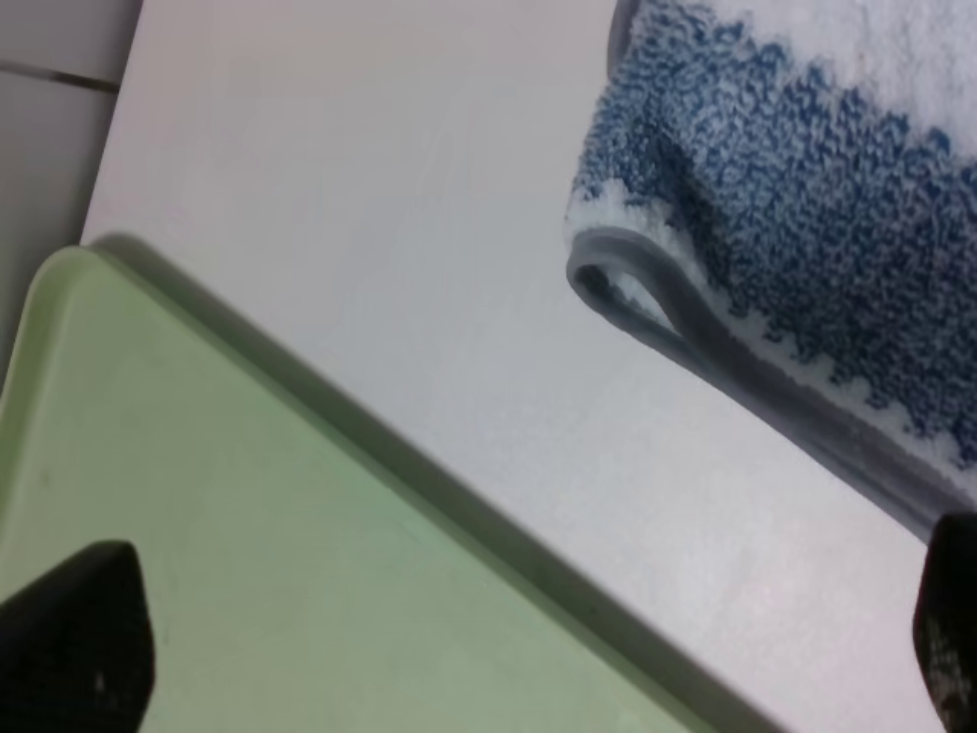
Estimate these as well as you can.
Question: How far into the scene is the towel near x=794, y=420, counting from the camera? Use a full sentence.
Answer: Along the camera's viewing axis, the towel near x=794, y=420 is 17.2 centimetres out.

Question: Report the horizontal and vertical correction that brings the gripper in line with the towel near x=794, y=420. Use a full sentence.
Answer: To aim the arm at the towel near x=794, y=420, jog it 5.2 centimetres to the right and 0.1 centimetres up.

